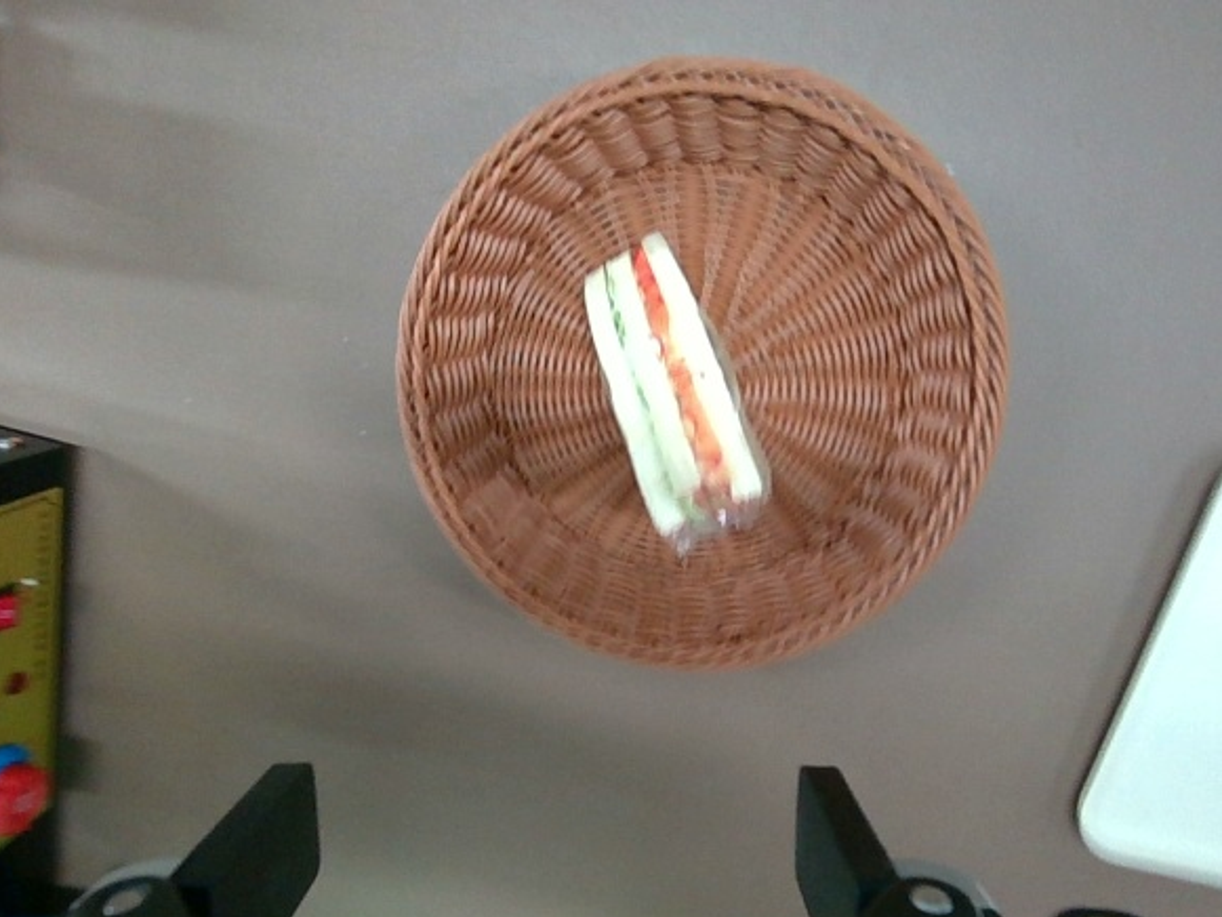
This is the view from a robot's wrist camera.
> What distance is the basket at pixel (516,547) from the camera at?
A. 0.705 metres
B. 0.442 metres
B. 0.442 metres
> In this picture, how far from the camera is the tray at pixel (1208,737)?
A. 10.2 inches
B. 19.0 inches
B. 19.0 inches
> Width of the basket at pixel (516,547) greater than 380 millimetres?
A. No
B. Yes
A. No
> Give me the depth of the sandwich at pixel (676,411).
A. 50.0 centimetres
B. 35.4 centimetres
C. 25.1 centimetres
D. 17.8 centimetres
B. 35.4 centimetres
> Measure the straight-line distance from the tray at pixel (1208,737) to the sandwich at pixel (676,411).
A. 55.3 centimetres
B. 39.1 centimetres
B. 39.1 centimetres
